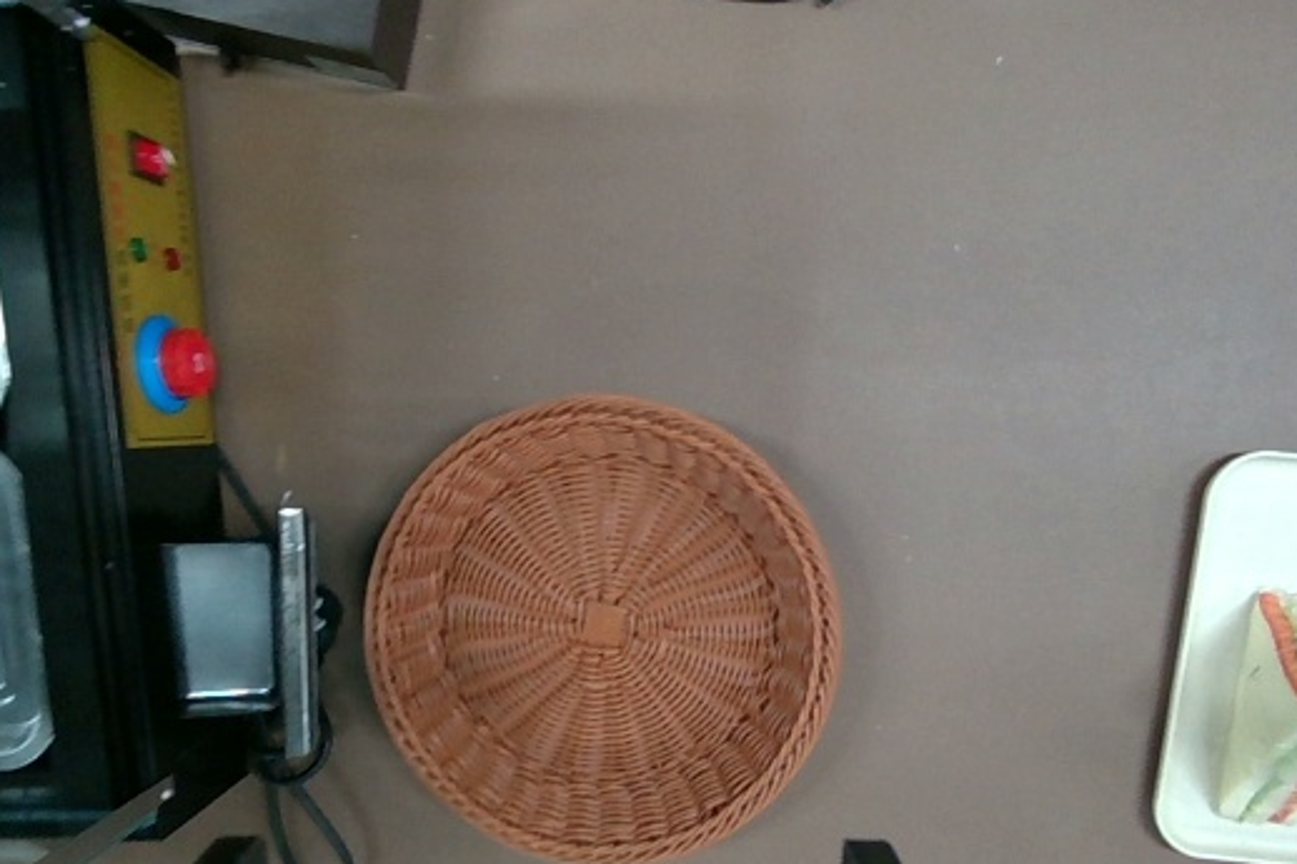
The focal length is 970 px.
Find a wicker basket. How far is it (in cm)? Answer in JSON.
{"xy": [604, 604], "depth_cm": 62.8}
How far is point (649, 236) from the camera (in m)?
0.613
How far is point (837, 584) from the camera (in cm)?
63.2
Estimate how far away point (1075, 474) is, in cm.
61.2
